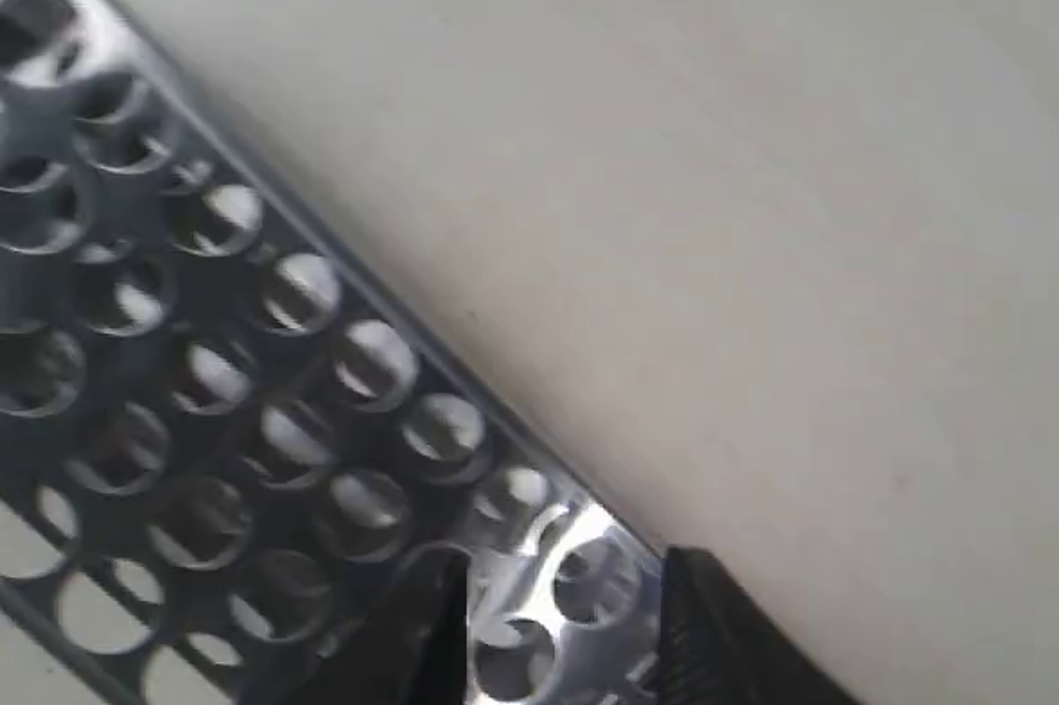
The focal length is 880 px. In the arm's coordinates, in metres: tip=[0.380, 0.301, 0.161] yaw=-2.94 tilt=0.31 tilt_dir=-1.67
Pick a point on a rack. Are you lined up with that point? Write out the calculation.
Rack: pixel (271, 381)
Spot straight below the gripper: (526, 482)
Offset right in the picture ≈ -0.059 m
Offset up in the picture ≈ 0.024 m
Picture right, in the arm's axes = (cos(yaw), sin(yaw)) = (cos(-2.94), sin(-2.94)) = (-0.980, -0.200)
Picture up, in the arm's axes = (-sin(yaw), cos(yaw)) = (0.200, -0.980)
Move = offset right · picture right + offset up · picture up = -0.059 · (-0.980, -0.200) + 0.024 · (0.200, -0.980) = (0.063, -0.012) m
New position = tip + move = (0.380, 0.301) + (0.063, -0.012) = (0.443, 0.289) m
Distance to move = √(0.063² + (-0.012)²) = 0.064 m
Lined up (within 0.02 m)? 0.064 ≥ 0.02, so no
